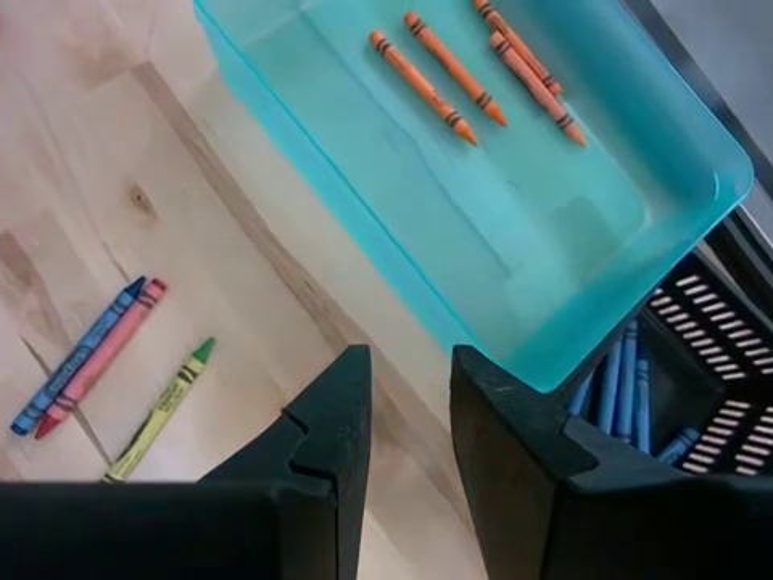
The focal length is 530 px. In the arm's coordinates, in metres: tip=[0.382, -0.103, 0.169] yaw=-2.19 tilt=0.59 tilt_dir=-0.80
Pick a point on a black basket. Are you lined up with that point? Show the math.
Black basket: at (760, 347)
Where the gripper would land: (350, 392)
Gap right in the picture ≈ 0.221 m
Gap up in the picture ≈ 0.025 m
Picture right, in the arm's axes = (cos(yaw), sin(yaw)) = (cos(-2.19), sin(-2.19)) = (-0.580, -0.814)
Picture up, in the arm's axes = (-sin(yaw), cos(yaw)) = (0.814, -0.580)
Move = gap right * picture right + gap up * picture up = 0.221 * (-0.580, -0.814) + 0.025 * (0.814, -0.580) = (-0.108, -0.194) m
Goal = tip + move = (0.382, -0.103) + (-0.108, -0.194) = (0.274, -0.297) m
Length of the move = sqrt((-0.108)^2 + (-0.194)^2) = 0.222 m
Lined up (within 0.02 m)? 0.222 >= 0.02, so no
